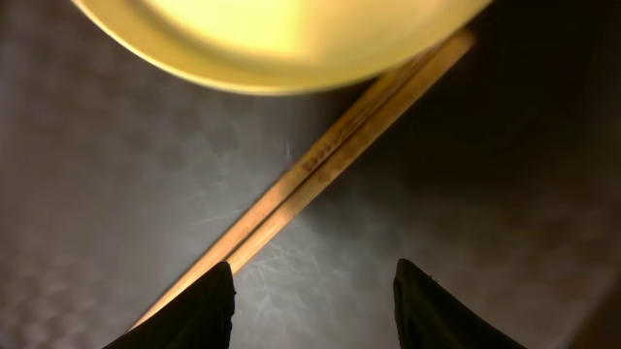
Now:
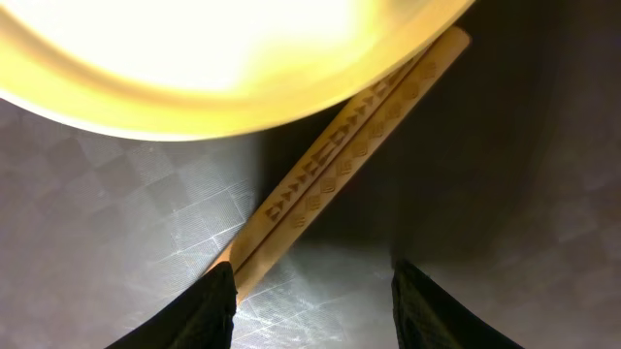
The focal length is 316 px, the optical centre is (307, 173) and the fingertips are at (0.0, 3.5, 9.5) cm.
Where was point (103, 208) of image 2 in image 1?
[170, 145]
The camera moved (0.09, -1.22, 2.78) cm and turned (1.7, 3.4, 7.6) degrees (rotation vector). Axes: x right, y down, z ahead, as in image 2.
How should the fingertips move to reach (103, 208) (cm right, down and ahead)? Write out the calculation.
Same point in image 1: (170, 145)
Lens distortion: small
Without the rotation = (170, 145) rotated by (-1.7, -3.4, -7.6) degrees = (145, 174)
Parallax in x = 145 − 103 = 42 px
Pixels from centre = 145 − 307 = -162 px
Depth = (focal length × move right − pixels from centre × move ahead) / parallax = (316 × 0.09 − (-162) × 2.78) / 42 = (28.44 − (-450.36)) / 42 = 478.8 / 42 = 11.4 cm
Right of the camera = (x − centre x) × depth / focal length = (103 − 307) × 11.4 / 316 = -7.4 cm
Down from the camera = (y − centre y) × depth / focal length = (208 − 173) × 11.4 / 316 = 1.3 cm
From the fingertips = (right, down, depth) − fingertips = (-7.4, 1.3, 11.4) − (0.0, 3.5, 9.5) = (-7.4, -2.2, 1.9) cm
Between the fingers? no
